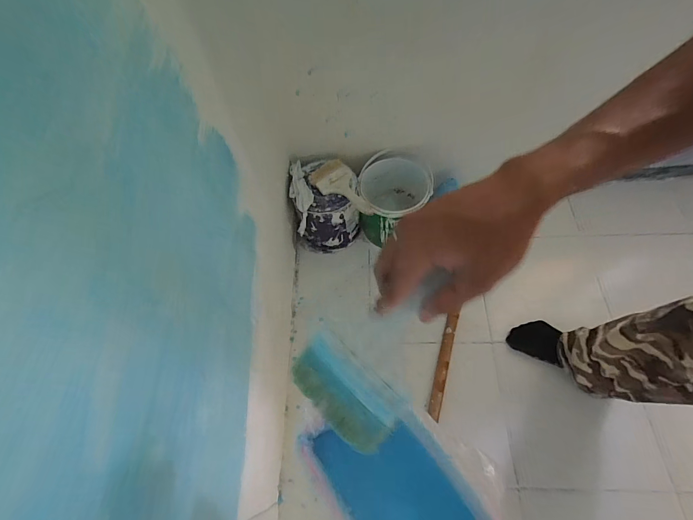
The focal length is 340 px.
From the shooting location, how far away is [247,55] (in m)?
0.664

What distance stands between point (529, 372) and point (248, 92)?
2.959 ft

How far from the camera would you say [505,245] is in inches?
8.83

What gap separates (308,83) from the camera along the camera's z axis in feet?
2.362

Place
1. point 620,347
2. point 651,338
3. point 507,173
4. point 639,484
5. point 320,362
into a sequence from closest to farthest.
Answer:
point 507,173 → point 320,362 → point 651,338 → point 620,347 → point 639,484

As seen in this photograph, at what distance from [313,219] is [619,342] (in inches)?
26.24

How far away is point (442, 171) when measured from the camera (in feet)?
3.120

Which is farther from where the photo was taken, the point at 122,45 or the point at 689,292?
the point at 689,292

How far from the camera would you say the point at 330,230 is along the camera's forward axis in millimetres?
901

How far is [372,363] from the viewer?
0.924ft

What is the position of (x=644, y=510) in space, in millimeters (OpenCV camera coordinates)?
(588, 494, 669)

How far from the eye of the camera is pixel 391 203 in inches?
39.73

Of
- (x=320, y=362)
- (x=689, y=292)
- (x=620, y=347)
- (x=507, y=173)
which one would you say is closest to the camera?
(x=507, y=173)

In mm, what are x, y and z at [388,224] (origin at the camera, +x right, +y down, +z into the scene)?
(110, -91, 878)

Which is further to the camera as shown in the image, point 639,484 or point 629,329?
point 639,484

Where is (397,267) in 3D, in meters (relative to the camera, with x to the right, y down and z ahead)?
(0.036, 0.006, 0.239)

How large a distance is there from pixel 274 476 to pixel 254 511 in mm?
68

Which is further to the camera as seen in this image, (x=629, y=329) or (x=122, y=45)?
(x=629, y=329)

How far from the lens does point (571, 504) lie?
67.4cm

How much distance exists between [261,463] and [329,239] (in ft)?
1.817

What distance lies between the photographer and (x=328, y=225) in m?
0.888

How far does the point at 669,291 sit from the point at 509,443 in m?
0.897

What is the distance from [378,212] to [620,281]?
0.984 metres
